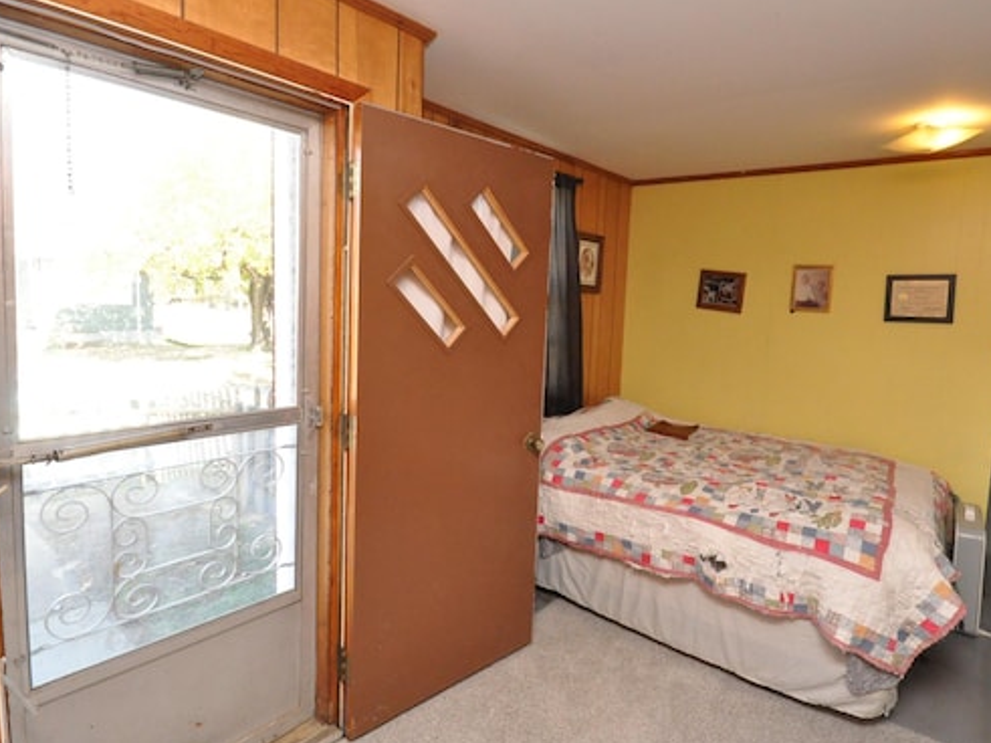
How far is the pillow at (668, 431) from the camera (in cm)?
359.1
